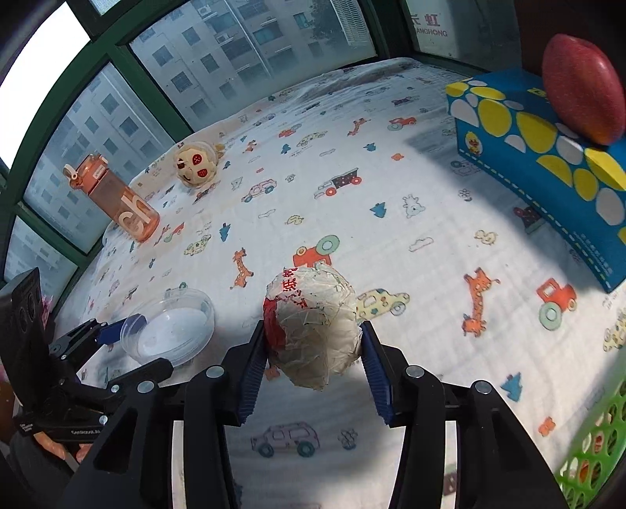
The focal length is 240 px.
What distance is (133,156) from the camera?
18.59 inches

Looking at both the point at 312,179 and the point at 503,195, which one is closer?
the point at 503,195

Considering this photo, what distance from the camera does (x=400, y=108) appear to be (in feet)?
0.971

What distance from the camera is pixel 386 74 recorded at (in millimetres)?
393

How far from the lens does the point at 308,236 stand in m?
0.227

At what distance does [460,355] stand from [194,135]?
634 mm

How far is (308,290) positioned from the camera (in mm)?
107

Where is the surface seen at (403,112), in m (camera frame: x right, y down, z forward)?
(0.136, -0.231, 0.288)

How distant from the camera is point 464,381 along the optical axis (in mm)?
114

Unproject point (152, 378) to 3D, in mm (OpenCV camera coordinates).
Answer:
(-113, 78, 129)

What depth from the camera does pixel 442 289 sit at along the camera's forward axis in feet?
0.500

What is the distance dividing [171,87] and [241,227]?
0.472 metres

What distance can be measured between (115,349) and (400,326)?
1.321 ft

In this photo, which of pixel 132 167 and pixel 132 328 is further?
pixel 132 167

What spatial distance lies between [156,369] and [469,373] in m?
0.207

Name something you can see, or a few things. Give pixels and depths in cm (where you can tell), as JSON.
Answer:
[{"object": "green basket", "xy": [595, 443]}, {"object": "crumpled paper wrapper ball", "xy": [313, 325], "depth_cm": 9.7}, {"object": "red apple", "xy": [583, 88]}, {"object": "blue patterned box", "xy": [548, 165]}, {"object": "small plush toy", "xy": [195, 163], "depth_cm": 35.0}, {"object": "orange bottle", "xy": [117, 202], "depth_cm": 32.1}]

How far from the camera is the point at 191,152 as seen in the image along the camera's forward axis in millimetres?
343

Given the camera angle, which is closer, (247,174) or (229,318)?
(229,318)
